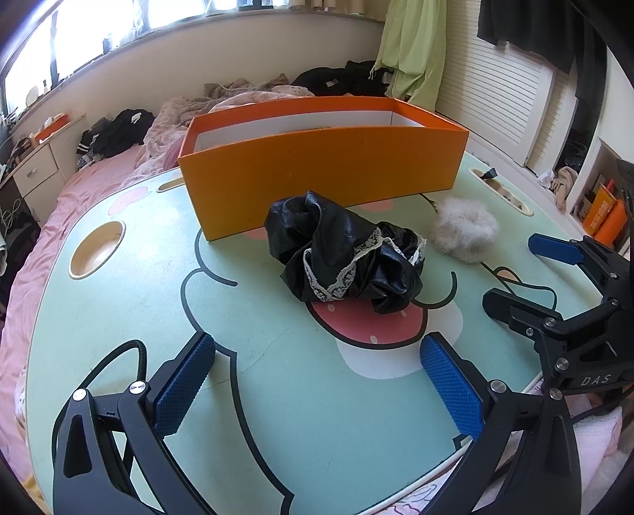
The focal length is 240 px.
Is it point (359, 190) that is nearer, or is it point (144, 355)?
point (144, 355)

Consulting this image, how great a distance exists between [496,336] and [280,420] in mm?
134

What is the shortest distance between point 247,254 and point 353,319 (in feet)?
0.291

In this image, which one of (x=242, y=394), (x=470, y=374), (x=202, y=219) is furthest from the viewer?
(x=202, y=219)

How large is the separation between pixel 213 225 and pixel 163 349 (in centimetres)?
9.6

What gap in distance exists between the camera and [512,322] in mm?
98

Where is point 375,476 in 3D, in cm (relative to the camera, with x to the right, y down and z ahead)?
(2.6, 9.0, 7.8)

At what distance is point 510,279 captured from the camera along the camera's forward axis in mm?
146

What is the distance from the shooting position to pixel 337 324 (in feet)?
0.436

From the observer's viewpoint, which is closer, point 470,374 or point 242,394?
point 470,374

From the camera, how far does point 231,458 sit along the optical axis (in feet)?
0.279

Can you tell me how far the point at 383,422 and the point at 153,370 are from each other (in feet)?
0.427

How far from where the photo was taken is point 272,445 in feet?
0.297

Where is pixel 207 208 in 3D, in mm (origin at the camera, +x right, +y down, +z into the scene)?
(-77, -46, 155)

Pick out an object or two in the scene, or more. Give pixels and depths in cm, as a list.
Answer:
- open orange box (317, 174): 16.6 cm
- fluffy white scrunchie (464, 229): 14.9 cm
- green cartoon lap table (277, 396): 10.7 cm

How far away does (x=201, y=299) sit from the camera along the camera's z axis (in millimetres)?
145

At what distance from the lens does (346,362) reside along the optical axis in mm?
118

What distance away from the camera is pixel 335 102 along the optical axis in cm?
23.0
